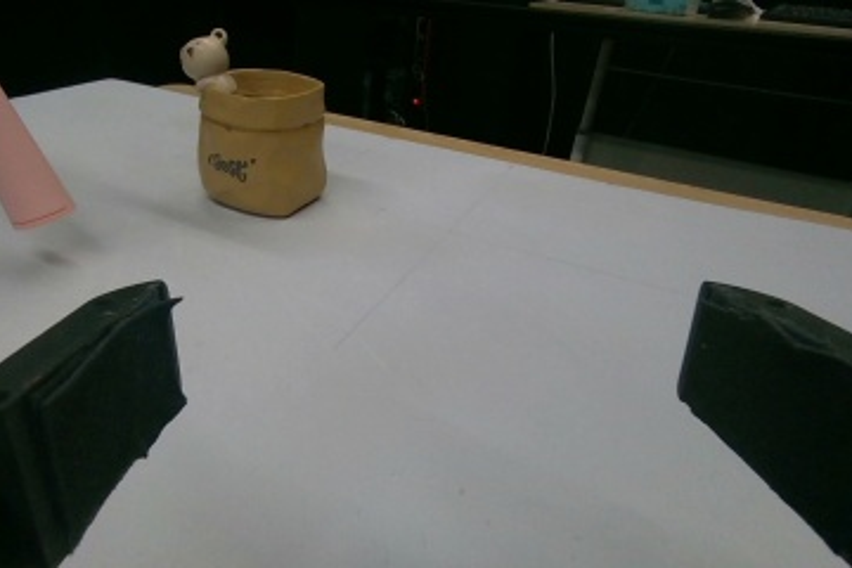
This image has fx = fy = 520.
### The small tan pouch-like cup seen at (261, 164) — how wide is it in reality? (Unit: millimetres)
76 millimetres

